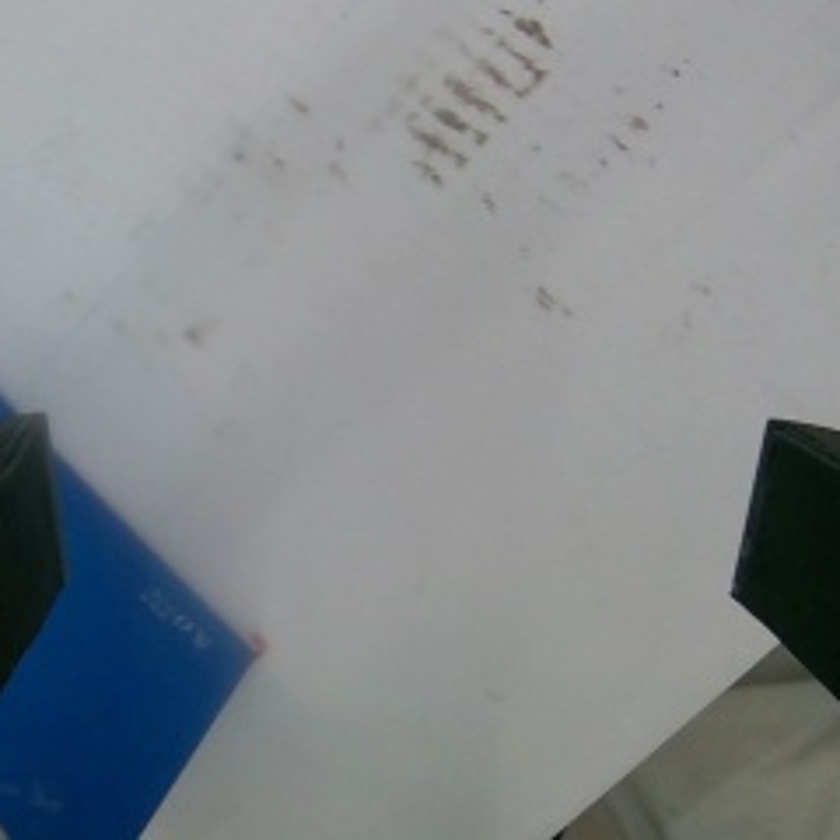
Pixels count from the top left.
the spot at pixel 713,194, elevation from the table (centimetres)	0.0
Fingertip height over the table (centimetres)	20.1
